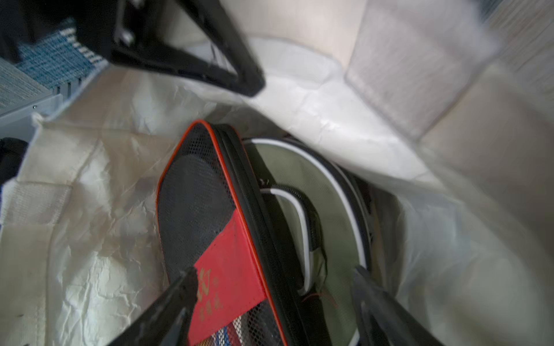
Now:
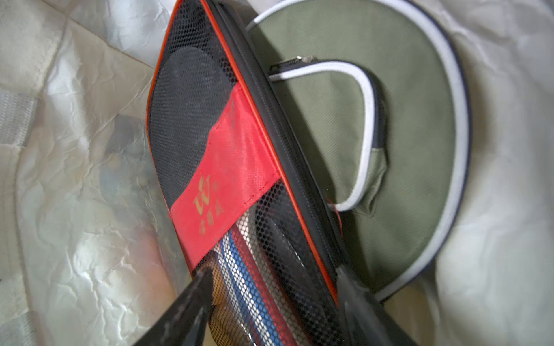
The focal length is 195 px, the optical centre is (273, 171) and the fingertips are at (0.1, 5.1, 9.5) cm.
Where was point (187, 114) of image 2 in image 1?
[193, 209]
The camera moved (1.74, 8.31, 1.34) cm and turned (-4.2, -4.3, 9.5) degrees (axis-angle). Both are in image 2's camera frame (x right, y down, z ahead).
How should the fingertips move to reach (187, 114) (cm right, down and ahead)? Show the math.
Match in image 1: (193, 209)
Lens distortion: small
With the camera's turn undone = (193, 209) rotated by (4.2, 4.3, -9.5) degrees = (216, 205)
Shift in y = 205 - 114 = 91 px
Pixels from centre = 205 - 171 = 34 px
Depth = (focal length * move down - pixels from centre * move ahead) / shift = (195 * 8.31 - 34 * 1.34) / 91 = (1620.45 - 45.56) / 91 = 1574.89 / 91 = 17.3 cm
Right of the camera ≈ -7.6 cm
Down from the camera ≈ -4.7 cm
Offset = (right, down, depth) - fingertips = (-7.6, -4.7, 17.3) - (0.1, 5.1, 9.5) = (-7.7, -9.8, 7.8) cm
Would the fingertips close on that exact spot? no
